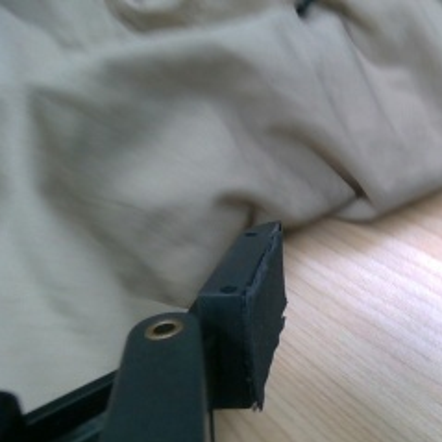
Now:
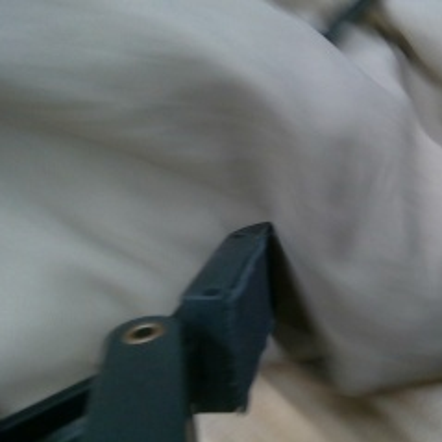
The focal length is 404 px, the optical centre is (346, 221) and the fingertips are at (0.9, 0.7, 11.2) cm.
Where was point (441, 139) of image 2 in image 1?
[377, 63]
